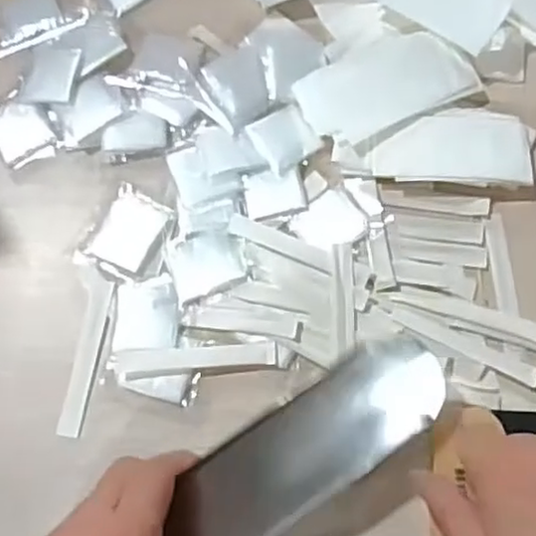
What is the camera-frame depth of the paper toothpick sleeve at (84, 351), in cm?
41.2
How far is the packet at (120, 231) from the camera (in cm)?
43.2
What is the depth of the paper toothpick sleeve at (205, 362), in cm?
40.8
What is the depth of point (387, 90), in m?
0.44
